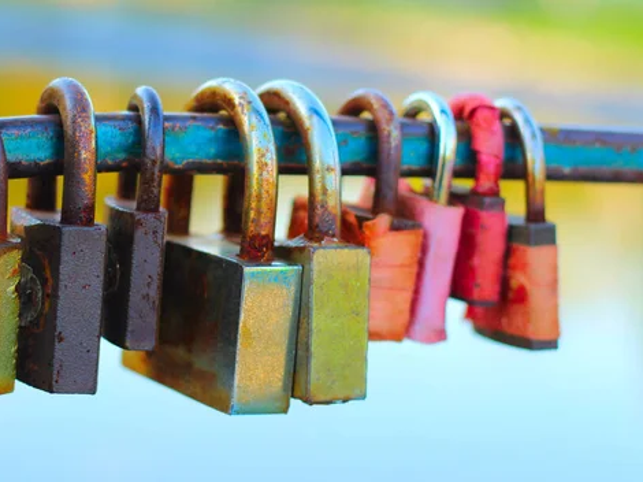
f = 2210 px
| the metal shackle near (253, 159) depth estimate | 56.1cm |
| range to the padlock near (227, 284) | 55.4cm |
| range to the pink padlock near (432, 223) | 61.7cm |
| lens-to-dark brown padlock near (62, 259) distance | 52.8cm |
| point-to-point distance point (208, 311)–the metal shackle near (253, 159) | 4.0cm |
| the orange rusted padlock near (526, 258) distance to camera | 63.8cm |
